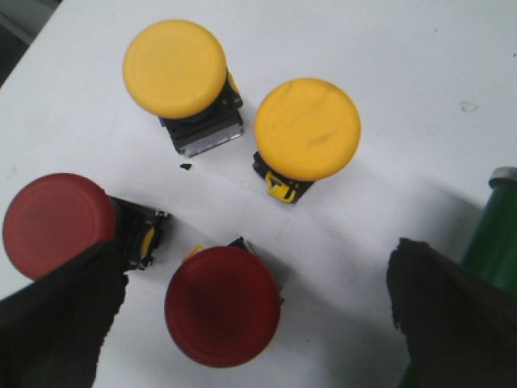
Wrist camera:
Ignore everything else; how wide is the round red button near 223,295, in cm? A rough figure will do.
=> I'd say 4 cm.
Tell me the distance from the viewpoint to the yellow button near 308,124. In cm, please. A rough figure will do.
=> That's 14 cm.
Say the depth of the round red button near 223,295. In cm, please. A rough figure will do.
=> Looks like 13 cm.
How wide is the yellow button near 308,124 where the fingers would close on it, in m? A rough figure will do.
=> 0.04 m wide.
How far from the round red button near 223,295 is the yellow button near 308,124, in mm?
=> Straight line: 65 mm.
